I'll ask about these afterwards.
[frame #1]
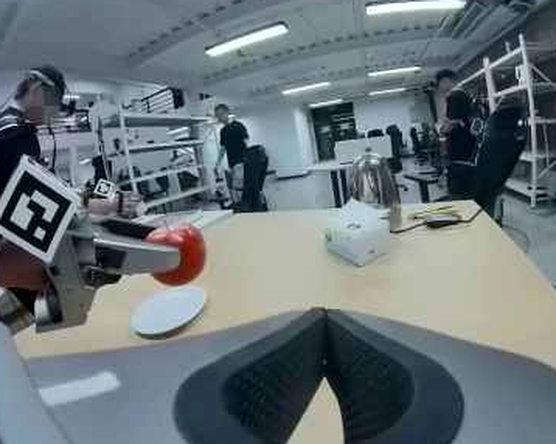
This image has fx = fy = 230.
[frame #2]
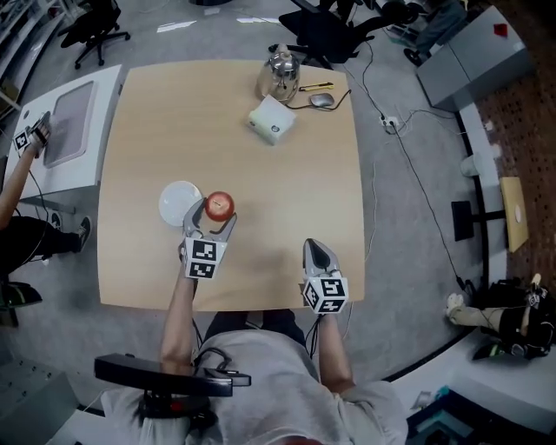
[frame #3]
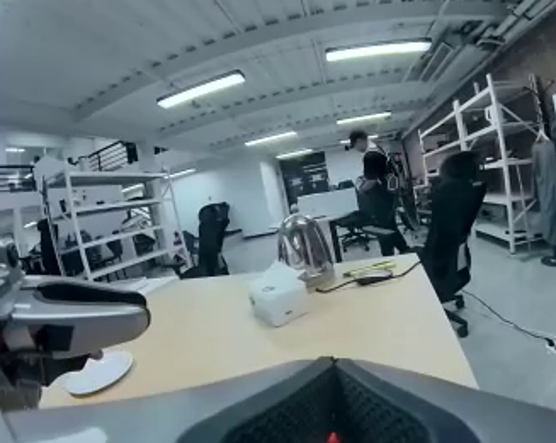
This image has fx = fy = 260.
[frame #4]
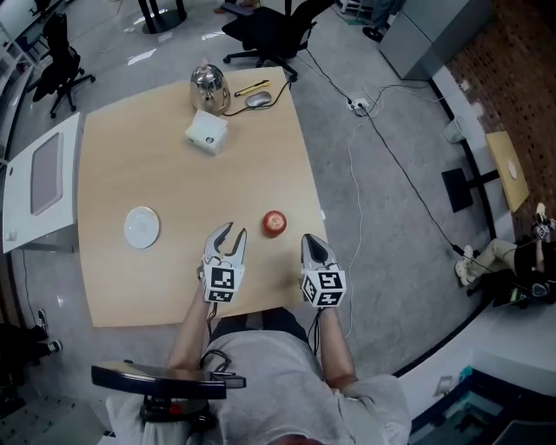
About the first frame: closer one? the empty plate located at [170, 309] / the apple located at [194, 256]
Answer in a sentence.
Between the empty plate located at [170, 309] and the apple located at [194, 256], the one closer to the camera is the apple.

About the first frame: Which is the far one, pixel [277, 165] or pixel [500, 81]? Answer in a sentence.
Comparing how far pixel [277, 165] and pixel [500, 81] are from the camera, the farther is pixel [277, 165].

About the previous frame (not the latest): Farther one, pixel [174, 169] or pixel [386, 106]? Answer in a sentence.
Out of pixel [174, 169] and pixel [386, 106], the one further from the camera is pixel [174, 169].

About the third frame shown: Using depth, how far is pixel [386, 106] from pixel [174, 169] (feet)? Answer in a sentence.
The 3D distance between pixel [386, 106] and pixel [174, 169] comes to 15 ft.

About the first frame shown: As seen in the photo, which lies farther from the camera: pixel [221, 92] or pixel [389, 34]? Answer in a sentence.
Ranking pixel [221, 92] and pixel [389, 34] by depth, the farther comes out as pixel [221, 92].

